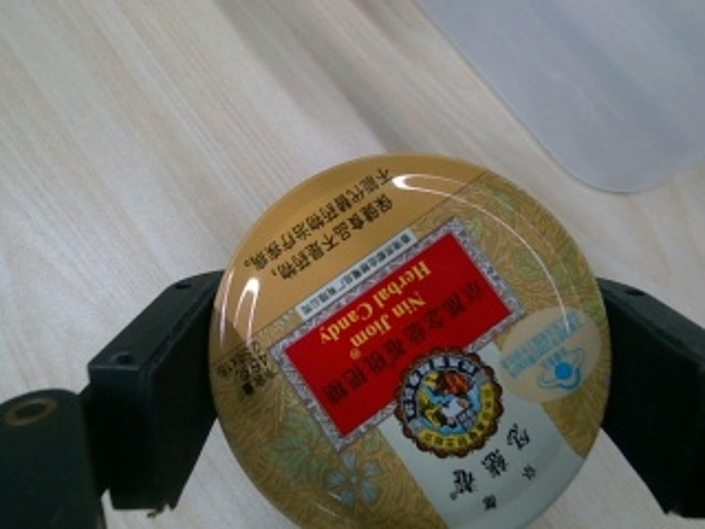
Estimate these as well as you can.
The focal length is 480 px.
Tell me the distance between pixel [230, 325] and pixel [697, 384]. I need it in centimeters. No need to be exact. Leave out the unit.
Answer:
6
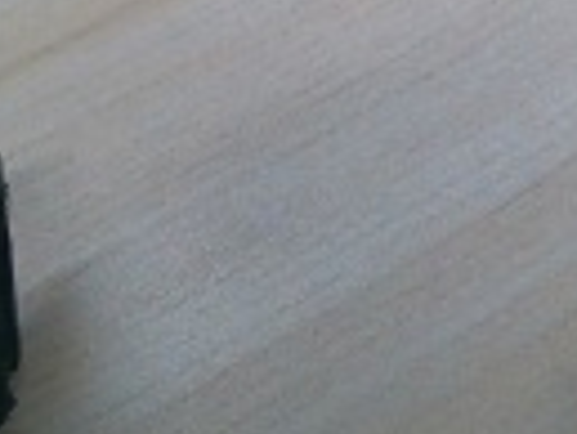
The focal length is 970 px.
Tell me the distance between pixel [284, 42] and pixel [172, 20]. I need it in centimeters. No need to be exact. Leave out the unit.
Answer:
2
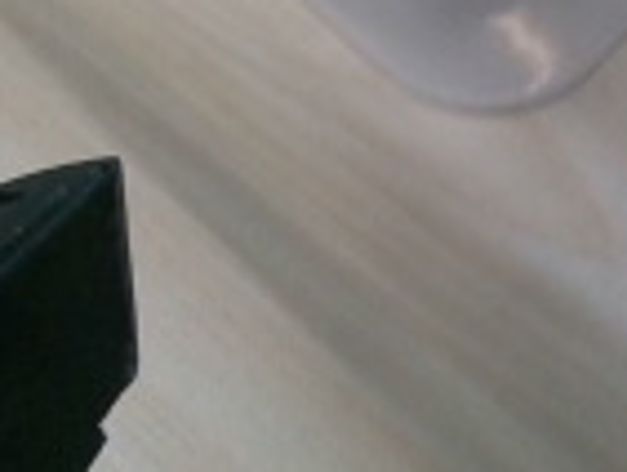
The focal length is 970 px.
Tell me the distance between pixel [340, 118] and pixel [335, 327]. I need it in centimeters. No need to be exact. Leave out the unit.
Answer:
4
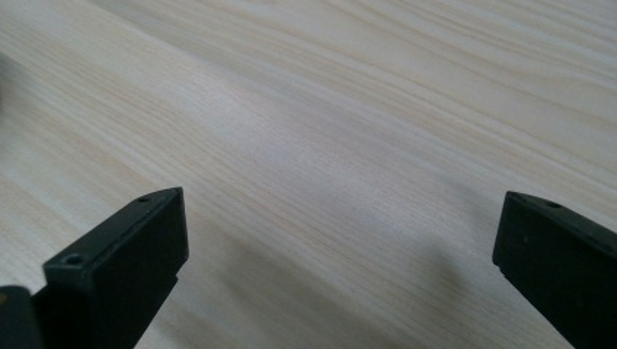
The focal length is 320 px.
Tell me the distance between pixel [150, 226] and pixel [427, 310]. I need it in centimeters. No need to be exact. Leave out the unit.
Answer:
9
